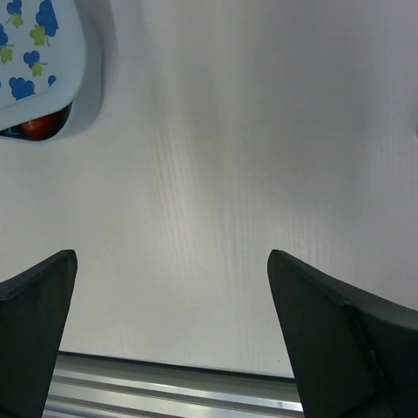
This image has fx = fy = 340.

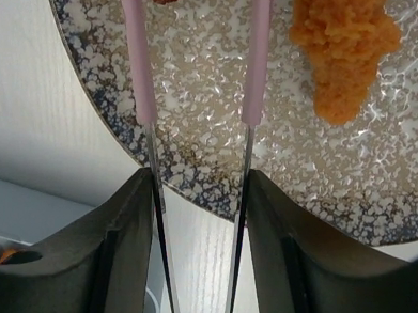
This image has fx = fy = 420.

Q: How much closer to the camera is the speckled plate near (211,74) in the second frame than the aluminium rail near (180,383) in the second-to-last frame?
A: 13.6 cm
